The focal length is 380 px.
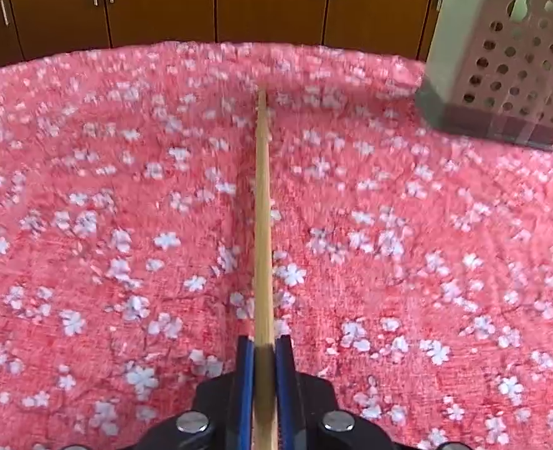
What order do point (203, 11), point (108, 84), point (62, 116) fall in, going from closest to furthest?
point (62, 116) → point (108, 84) → point (203, 11)

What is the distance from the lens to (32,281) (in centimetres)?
14.2

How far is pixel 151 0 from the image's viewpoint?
1.075m

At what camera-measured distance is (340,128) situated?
238 millimetres

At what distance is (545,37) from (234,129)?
0.726ft

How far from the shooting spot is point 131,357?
0.410 feet

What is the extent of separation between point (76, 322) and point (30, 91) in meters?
0.241

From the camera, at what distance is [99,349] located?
12.6 cm

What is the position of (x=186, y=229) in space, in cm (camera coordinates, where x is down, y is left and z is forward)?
(0.2, 4.0, 16.9)

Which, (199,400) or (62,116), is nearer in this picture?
(199,400)

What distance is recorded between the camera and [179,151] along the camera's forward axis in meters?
0.210

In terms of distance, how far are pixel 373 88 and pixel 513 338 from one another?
215 mm

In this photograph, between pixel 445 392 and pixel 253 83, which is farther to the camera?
pixel 253 83

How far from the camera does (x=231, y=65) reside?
293 mm

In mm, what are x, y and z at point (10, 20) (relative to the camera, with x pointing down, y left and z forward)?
(-775, 951, 998)

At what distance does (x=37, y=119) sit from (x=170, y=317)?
0.652 ft

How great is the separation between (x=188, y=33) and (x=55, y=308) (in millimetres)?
1281

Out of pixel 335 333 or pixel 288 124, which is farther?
pixel 288 124

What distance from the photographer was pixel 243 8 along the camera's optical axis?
1140mm

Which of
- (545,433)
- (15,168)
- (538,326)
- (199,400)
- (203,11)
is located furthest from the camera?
(203,11)

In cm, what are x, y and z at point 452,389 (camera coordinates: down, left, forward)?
(6.1, -6.7, 12.4)

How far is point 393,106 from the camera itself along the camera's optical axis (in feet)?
0.877

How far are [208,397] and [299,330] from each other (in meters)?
0.058
